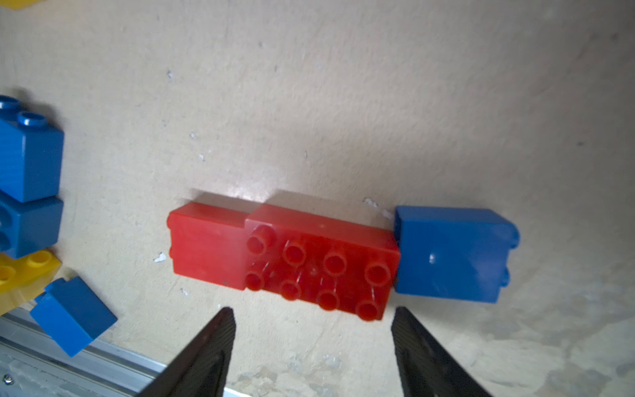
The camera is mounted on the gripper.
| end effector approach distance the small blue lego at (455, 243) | 0.6 centimeters |
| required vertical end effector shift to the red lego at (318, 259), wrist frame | 2.4 centimeters up |
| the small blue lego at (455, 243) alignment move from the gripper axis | 5.5 centimeters right and 3.4 centimeters up |
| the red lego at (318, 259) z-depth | 9.2 centimeters |
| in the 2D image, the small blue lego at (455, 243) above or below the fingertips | above |
